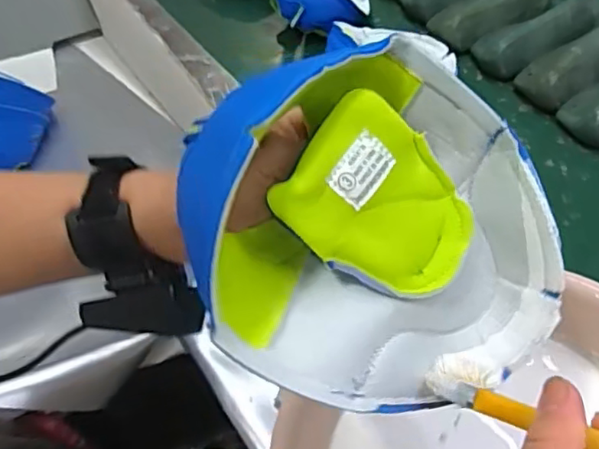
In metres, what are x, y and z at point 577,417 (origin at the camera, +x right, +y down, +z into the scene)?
(0.111, 0.078, 0.222)

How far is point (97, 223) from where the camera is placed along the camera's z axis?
0.362m

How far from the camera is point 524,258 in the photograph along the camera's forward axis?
1.072ft

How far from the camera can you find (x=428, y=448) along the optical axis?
1.439 feet

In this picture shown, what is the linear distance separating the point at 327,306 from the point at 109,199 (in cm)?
13.6

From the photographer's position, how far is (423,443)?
44.1 cm

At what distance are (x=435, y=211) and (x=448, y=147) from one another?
0.037m

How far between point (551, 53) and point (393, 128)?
2.157ft

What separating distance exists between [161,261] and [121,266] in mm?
22

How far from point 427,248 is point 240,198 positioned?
101 millimetres

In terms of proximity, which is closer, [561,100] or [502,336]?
[502,336]

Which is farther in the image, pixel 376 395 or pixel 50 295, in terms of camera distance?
pixel 50 295

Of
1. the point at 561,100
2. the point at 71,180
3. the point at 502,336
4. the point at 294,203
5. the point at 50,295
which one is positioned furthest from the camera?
the point at 561,100

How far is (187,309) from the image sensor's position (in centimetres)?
37.8

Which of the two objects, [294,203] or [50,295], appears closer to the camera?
[294,203]

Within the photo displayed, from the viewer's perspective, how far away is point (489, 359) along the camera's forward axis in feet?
1.078

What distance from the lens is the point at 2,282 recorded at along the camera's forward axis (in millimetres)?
392

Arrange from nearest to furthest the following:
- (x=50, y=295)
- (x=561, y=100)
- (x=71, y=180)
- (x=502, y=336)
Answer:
1. (x=502, y=336)
2. (x=71, y=180)
3. (x=50, y=295)
4. (x=561, y=100)

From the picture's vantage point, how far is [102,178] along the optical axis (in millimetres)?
364

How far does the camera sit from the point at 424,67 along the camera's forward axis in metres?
0.306

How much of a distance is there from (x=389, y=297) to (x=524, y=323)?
0.085 metres

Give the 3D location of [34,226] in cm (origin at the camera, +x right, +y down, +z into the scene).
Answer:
(-14.3, 0.3, 37.5)

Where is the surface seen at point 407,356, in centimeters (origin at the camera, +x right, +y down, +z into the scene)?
(5.8, 7.0, 31.2)
